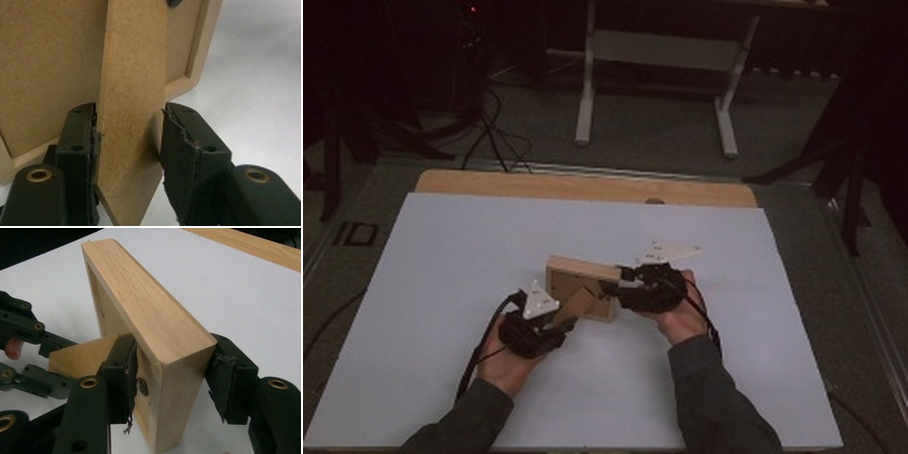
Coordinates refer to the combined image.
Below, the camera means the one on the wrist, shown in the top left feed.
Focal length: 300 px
Along the camera's viewing axis, the stand leg at (130, 92) is 86 millimeters out.
The estimated depth of the surface at (289, 178) from the camera is 163 millimeters.
In this image, the depth of the surface at (214, 13) is roughly 148 millimeters.
The camera's distance to the surface at (248, 26) is greater than its distance to the surface at (11, 129) by 115 millimeters.
